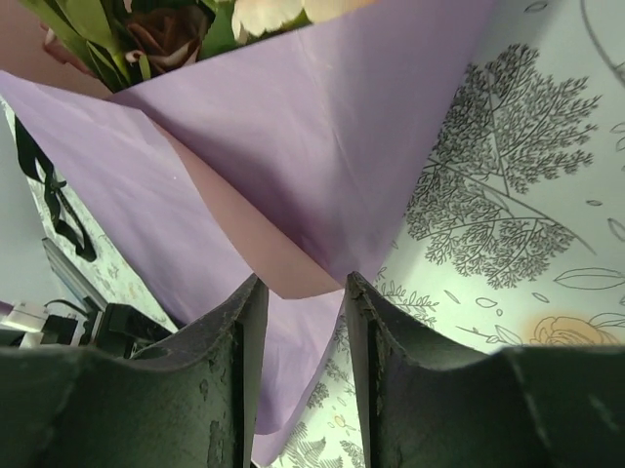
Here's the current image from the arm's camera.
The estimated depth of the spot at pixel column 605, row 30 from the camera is 4.3in.
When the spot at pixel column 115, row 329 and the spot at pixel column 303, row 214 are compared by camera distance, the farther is the spot at pixel column 115, row 329.
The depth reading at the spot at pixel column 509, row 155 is 5.4in.
